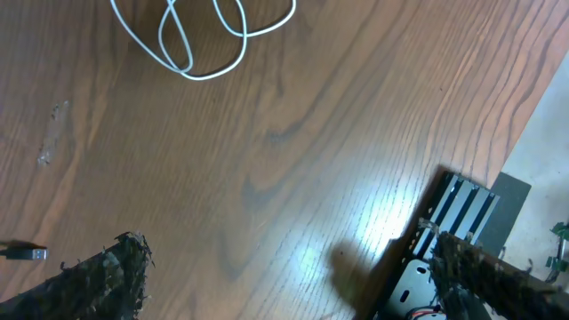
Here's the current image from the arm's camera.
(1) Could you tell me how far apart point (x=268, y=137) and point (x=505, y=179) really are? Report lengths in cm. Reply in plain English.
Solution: The actual distance between point (x=268, y=137) and point (x=505, y=179) is close to 33.9 centimeters.
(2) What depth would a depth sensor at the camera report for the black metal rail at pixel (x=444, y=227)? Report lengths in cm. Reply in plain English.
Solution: Measured from the camera, the black metal rail at pixel (x=444, y=227) is 31.7 centimeters away.
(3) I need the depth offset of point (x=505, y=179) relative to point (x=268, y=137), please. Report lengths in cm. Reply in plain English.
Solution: From the viewpoint, point (x=505, y=179) is farther than point (x=268, y=137) by approximately 6.9 centimeters.
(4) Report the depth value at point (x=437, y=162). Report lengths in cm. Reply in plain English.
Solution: From the viewpoint of this photo, point (x=437, y=162) is 33.2 centimeters away.
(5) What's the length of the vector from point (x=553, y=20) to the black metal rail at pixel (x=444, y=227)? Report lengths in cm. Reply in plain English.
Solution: The distance separating point (x=553, y=20) and the black metal rail at pixel (x=444, y=227) is roughly 25.5 centimeters.
